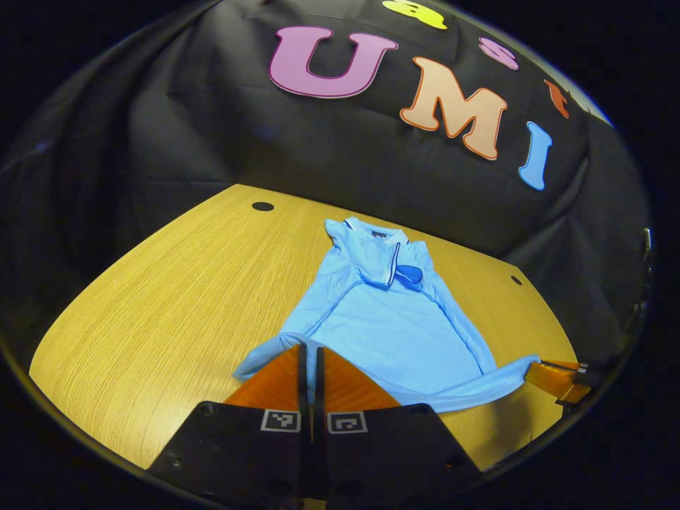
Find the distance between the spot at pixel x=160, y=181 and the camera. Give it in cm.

Roughly 48.5 cm

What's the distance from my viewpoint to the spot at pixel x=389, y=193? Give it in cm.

Roughly 57.7 cm

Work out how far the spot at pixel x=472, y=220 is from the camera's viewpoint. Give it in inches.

Roughly 23.8 in

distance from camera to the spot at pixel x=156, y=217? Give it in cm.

Roughly 53.7 cm

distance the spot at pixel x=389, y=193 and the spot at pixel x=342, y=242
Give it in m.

Roughly 0.272 m

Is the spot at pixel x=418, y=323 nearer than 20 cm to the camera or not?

Nope

